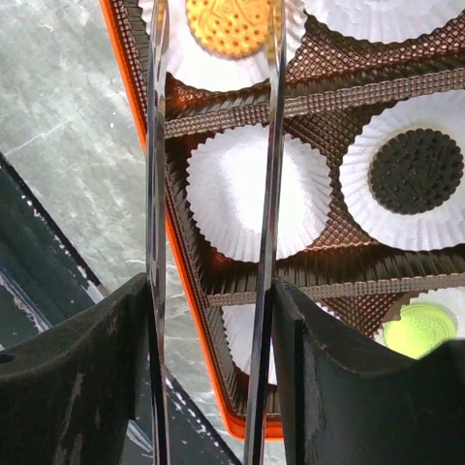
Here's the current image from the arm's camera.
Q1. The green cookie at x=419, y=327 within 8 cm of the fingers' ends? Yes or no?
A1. no

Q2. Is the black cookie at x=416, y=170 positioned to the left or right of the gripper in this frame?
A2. right

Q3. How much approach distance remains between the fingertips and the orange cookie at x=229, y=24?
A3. 13.4 cm

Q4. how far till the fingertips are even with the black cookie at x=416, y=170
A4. 9.4 cm

